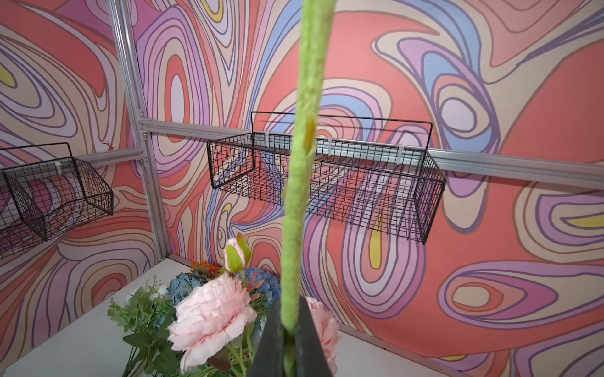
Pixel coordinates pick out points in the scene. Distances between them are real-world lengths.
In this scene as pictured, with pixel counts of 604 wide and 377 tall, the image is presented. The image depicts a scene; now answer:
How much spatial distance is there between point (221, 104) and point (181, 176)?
28.7 cm

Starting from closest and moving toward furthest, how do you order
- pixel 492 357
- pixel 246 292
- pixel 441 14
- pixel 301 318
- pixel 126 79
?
1. pixel 301 318
2. pixel 246 292
3. pixel 441 14
4. pixel 492 357
5. pixel 126 79

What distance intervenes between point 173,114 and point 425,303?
0.828 metres

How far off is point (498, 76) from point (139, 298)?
83.5 cm

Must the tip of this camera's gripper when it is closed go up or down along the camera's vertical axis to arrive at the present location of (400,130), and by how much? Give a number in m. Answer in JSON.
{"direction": "up", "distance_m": 0.157}

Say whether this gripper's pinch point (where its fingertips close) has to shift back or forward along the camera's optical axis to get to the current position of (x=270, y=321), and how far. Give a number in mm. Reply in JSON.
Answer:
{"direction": "back", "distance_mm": 23}

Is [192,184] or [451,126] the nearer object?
[451,126]

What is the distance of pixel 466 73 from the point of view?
35.9 centimetres

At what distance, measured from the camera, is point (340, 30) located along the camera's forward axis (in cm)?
42.0

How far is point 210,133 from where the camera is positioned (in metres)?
0.566

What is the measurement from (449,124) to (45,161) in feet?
2.911

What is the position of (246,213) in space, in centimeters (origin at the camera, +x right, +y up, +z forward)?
(-13.0, -7.2, 64.2)

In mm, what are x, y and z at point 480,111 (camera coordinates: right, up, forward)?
(329, 123, 363)

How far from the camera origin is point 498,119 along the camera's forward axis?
0.355 m

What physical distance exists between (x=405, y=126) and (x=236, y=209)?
49.2 centimetres

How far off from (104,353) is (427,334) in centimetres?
75.8

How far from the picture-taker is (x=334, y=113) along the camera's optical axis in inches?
18.26

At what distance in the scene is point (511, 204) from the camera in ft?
1.245

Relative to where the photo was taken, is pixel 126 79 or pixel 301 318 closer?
pixel 301 318

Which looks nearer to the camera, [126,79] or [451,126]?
[451,126]

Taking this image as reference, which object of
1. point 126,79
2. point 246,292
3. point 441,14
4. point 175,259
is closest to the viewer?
point 246,292

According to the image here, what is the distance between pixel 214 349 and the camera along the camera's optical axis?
164 mm

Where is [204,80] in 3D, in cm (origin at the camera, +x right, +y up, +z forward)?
(-23.0, 27.3, 57.1)

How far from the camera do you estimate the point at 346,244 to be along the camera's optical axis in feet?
1.757

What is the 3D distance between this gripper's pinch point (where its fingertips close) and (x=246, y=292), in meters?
0.121

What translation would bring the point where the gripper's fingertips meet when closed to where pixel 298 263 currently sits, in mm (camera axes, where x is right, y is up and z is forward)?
(4, 28, -27)

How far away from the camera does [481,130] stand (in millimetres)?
369
